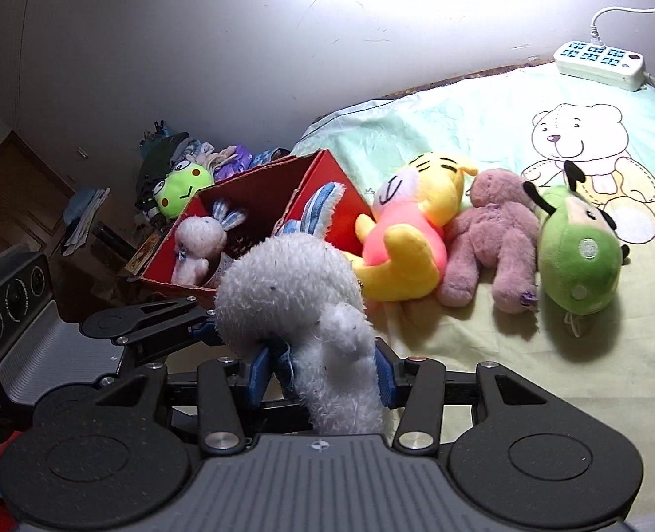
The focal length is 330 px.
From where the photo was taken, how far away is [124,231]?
1230 mm

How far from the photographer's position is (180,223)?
50.9 cm

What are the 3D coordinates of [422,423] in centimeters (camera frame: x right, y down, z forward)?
(2.0, 3.3, 6.2)

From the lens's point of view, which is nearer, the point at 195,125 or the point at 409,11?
the point at 409,11

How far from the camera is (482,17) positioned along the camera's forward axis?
43.7 centimetres

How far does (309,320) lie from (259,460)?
0.258 ft

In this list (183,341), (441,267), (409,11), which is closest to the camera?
(183,341)

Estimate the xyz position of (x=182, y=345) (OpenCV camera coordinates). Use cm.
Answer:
(-9.0, 5.0, 19.0)

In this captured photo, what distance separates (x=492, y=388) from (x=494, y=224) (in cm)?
23.8

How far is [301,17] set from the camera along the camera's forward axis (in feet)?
1.877

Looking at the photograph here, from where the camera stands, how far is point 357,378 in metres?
0.115

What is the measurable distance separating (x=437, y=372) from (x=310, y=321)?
5.3 cm

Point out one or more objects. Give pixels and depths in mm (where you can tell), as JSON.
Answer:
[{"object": "smaller white rabbit", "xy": [198, 242], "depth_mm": 456}, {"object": "green bug plush", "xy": [575, 250], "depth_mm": 184}, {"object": "box", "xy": [264, 199], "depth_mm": 479}, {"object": "power strip", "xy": [597, 64]}, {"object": "mauve bear", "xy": [491, 242], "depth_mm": 274}]

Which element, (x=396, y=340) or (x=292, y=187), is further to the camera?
(x=292, y=187)

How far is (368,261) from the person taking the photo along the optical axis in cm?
30.9

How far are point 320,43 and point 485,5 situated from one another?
37.0 cm

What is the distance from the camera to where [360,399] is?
113 mm

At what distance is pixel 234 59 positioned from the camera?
72.4cm
